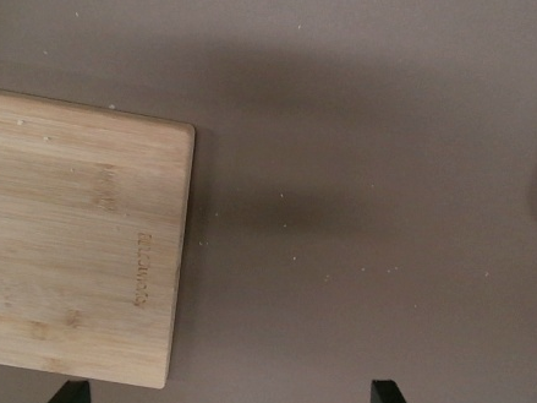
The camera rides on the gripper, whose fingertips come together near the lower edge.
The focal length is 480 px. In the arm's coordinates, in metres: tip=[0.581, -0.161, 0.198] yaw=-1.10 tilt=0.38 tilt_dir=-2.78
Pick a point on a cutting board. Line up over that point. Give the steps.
Cutting board: pixel (28, 214)
Spot straight below the gripper: (258, 172)
Offset right in the image ≈ -0.171 m
Offset up in the image ≈ -0.027 m
Image right, in the arm's axes = (cos(yaw), sin(yaw)) = (cos(-1.10), sin(-1.10)) = (0.454, -0.891)
Image up, in the arm's axes = (-sin(yaw), cos(yaw)) = (0.891, 0.454)
Move = offset right × image right + offset up × image up = -0.171 × (0.454, -0.891) + (-0.027) × (0.891, 0.454) = (-0.102, 0.140) m
Target = tip + move = (0.581, -0.161) + (-0.102, 0.140) = (0.479, -0.021) m
Length of the move = √((-0.102)² + 0.140²) = 0.173 m
Lined up to begin with (within 0.02 m)? 0.173 ≥ 0.02, so no
